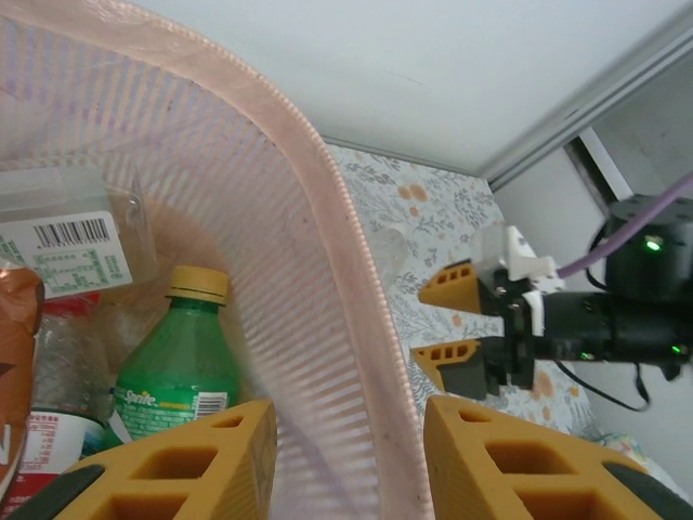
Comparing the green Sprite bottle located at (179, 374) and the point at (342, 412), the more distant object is the green Sprite bottle located at (179, 374).
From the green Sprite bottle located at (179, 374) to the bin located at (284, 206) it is 3.8 inches.
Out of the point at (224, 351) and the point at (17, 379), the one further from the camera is the point at (224, 351).
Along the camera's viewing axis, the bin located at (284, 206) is 8.1 inches out.
